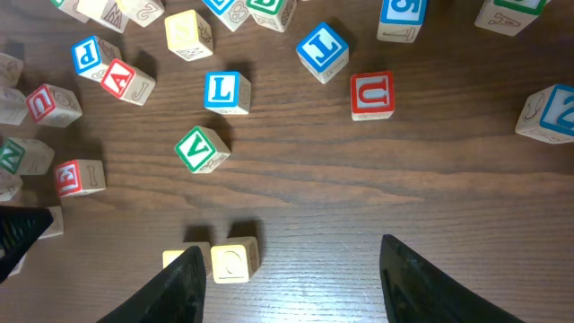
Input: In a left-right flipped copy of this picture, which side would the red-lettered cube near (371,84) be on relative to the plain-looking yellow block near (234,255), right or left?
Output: left
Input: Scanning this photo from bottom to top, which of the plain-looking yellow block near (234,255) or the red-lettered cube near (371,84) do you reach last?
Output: the red-lettered cube
